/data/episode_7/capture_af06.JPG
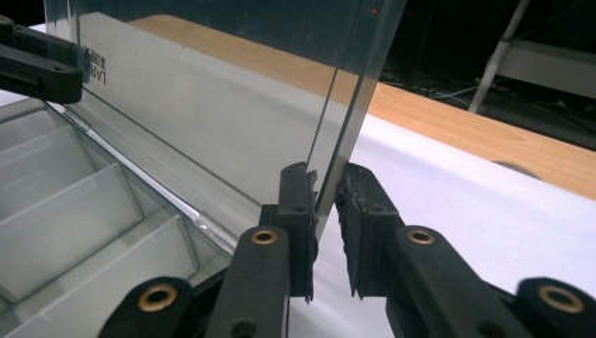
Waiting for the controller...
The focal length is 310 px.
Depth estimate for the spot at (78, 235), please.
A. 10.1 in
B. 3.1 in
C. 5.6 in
C
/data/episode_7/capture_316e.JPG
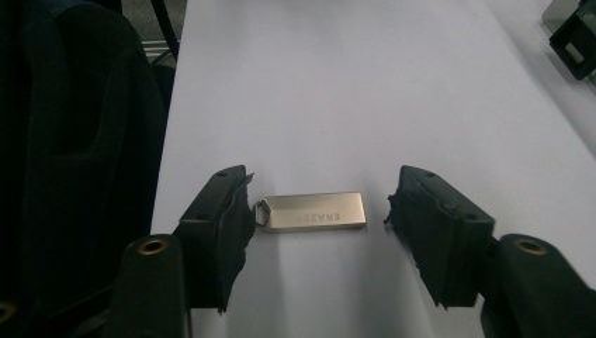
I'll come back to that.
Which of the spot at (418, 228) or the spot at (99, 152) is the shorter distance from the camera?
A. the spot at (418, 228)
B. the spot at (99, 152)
A
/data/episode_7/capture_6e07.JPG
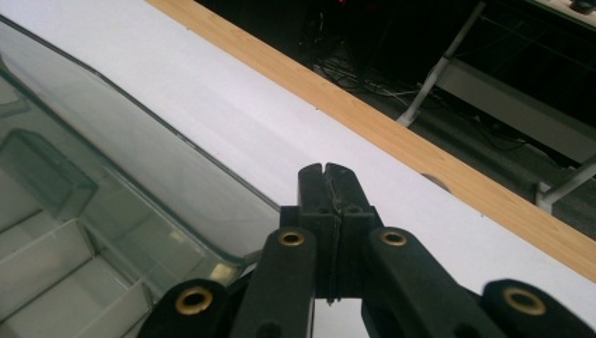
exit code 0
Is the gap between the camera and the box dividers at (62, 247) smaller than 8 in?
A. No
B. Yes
B
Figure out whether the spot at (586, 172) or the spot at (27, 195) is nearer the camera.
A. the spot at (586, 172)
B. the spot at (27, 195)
B
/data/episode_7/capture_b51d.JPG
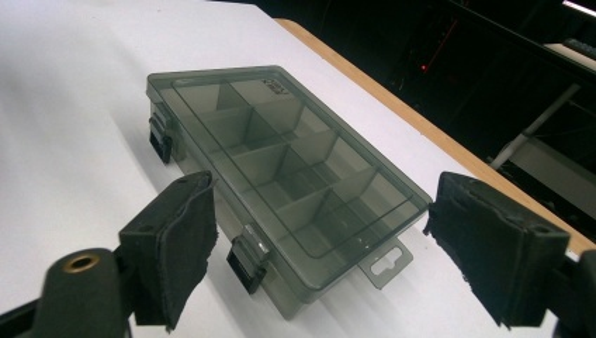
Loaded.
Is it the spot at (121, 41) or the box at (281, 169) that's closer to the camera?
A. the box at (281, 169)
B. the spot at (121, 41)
A
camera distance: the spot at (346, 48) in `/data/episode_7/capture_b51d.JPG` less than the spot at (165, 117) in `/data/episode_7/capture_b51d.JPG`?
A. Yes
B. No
B
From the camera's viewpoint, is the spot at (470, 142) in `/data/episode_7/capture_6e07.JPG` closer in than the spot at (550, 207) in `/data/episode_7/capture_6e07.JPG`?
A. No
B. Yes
A
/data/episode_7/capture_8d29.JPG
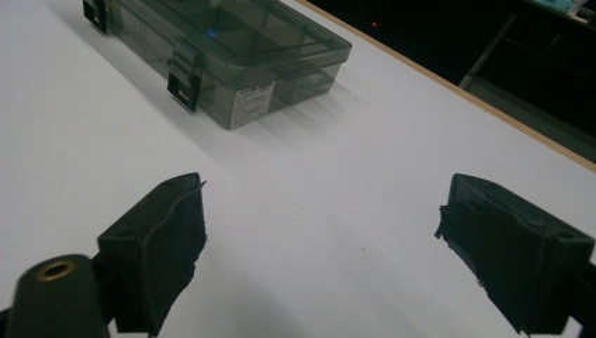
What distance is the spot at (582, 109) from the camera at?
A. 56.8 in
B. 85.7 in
A
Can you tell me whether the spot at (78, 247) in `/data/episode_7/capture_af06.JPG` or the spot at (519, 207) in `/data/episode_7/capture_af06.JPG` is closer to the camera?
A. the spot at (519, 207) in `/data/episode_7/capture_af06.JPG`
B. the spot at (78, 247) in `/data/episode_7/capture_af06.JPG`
B
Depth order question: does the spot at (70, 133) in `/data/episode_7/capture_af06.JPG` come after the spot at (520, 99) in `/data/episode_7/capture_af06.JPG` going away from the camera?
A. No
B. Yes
A
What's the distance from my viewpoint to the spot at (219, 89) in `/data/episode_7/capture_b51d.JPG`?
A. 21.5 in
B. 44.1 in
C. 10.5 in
C
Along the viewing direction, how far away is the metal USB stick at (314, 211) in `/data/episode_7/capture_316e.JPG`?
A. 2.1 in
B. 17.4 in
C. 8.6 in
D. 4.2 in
D
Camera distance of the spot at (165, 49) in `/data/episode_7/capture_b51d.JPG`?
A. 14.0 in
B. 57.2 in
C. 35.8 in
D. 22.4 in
A
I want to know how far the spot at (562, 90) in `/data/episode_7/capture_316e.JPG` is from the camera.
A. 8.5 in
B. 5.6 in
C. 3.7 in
B
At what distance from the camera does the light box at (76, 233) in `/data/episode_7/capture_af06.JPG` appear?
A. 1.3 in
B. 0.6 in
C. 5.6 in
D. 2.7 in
C
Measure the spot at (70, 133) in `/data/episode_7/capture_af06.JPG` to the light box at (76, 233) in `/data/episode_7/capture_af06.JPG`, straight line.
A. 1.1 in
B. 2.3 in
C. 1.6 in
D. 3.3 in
B
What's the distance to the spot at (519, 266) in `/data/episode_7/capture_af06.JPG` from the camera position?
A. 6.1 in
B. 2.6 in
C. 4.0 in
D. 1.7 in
A
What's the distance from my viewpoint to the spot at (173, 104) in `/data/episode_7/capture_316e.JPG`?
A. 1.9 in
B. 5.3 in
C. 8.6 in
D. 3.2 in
B
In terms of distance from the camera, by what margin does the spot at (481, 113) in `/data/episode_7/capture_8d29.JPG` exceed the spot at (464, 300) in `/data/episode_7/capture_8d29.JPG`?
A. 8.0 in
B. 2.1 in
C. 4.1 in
A
